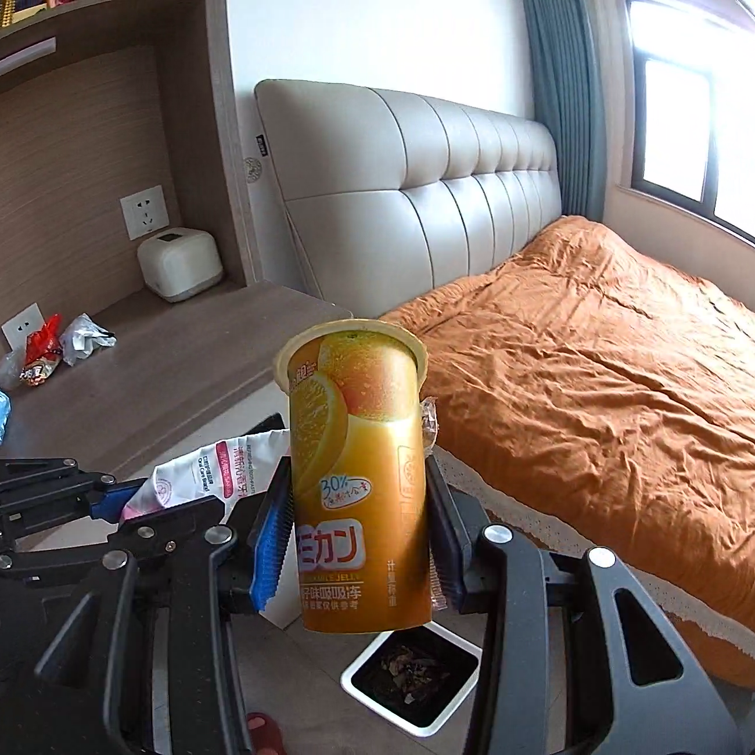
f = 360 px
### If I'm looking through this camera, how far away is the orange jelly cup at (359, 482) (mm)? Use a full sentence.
Measured from the camera, the orange jelly cup at (359, 482) is 89 millimetres away.

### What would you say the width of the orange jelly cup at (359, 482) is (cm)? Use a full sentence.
The width across the orange jelly cup at (359, 482) works out to 3.7 centimetres.

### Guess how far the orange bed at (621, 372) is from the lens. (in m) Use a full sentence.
The orange bed at (621, 372) has a depth from the camera of 0.707 metres.

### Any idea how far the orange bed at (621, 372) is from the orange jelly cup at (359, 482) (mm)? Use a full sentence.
As the crow flies, the orange bed at (621, 372) to the orange jelly cup at (359, 482) is 898 millimetres.

